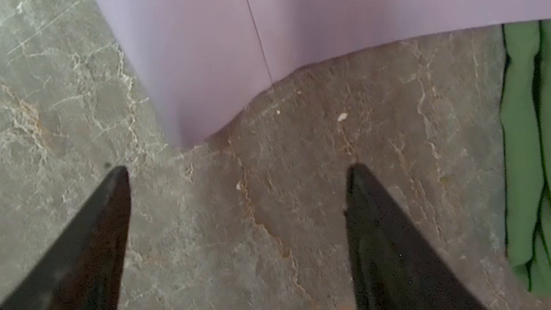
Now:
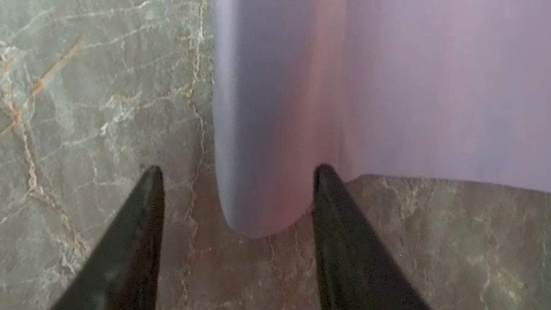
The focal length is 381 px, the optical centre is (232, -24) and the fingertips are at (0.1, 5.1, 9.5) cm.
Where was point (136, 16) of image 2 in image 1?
out of view
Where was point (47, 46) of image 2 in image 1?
out of view
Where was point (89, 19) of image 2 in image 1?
out of view
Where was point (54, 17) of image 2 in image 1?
out of view
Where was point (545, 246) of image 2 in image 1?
[475, 59]
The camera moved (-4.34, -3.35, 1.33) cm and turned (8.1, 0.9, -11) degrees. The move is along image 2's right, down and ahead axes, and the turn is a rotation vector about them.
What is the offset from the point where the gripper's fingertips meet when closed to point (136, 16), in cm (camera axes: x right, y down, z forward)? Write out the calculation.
Same point in image 1: out of view, so can't triangulate
Depth: about 13.1 cm
Right of the camera = (x - centre x) * depth / focal length = (136 - 232) * 13.1 / 381 = -3.3 cm
Down from the camera = (y - centre y) * depth / focal length = (16 - (-24)) * 13.1 / 381 = 1.4 cm
From the fingertips = (right, down, depth) - fingertips = (-3.3, 1.4, 13.1) - (0.1, 5.1, 9.5) = (-3.4, -3.7, 3.6) cm
Between the fingers? no
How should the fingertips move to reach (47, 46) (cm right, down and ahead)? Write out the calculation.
Same point in image 1: out of view, so can't triangulate
Depth: about 12.3 cm
Right of the camera: about -6.0 cm
Down from the camera: about 2.1 cm
From the fingertips = (right, down, depth) - fingertips = (-6.0, 2.1, 12.3) - (0.1, 5.1, 9.5) = (-6.1, -3.0, 2.8) cm
Between the fingers? no
